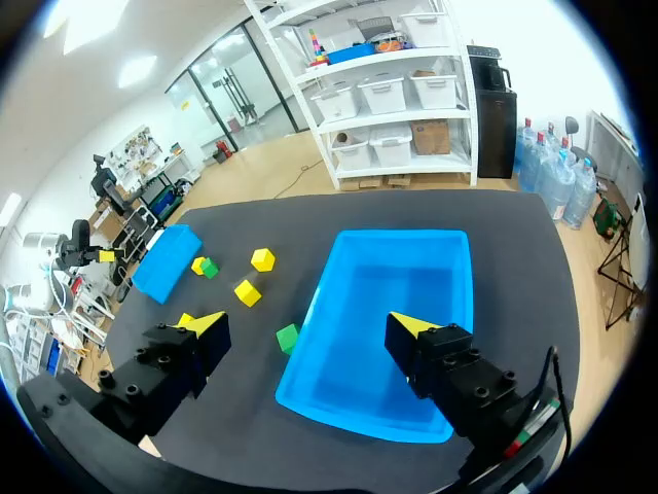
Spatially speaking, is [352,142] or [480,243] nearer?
[480,243]

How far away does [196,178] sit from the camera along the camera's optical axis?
406.0 cm

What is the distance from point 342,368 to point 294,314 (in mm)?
117

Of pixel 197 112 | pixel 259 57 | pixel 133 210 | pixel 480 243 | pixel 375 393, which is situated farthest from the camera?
pixel 197 112

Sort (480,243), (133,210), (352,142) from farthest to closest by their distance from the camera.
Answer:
(133,210) > (352,142) > (480,243)

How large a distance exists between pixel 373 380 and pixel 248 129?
4.207 meters

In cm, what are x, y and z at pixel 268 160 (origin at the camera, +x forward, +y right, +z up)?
(286.0, -65.5, 112.1)

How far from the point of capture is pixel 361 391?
0.674 ft

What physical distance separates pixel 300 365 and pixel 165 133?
5376 mm

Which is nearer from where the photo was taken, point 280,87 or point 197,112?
point 280,87

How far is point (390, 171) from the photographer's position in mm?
1444

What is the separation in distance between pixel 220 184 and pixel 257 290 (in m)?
3.160

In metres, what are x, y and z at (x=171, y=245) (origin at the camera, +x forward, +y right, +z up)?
(0.610, -0.481, -0.018)

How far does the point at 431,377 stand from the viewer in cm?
6.3

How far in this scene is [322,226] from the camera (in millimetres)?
428

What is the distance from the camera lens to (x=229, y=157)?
389.1 centimetres

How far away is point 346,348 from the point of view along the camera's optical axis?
0.820ft

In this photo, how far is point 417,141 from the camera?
4.303 ft

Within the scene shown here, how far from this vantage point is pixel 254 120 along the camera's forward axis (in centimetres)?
336.3

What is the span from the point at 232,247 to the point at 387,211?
360mm

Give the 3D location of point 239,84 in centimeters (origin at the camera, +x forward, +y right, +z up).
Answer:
(283.4, -130.0, 263.5)

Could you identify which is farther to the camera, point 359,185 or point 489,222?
point 359,185

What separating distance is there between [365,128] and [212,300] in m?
1.492
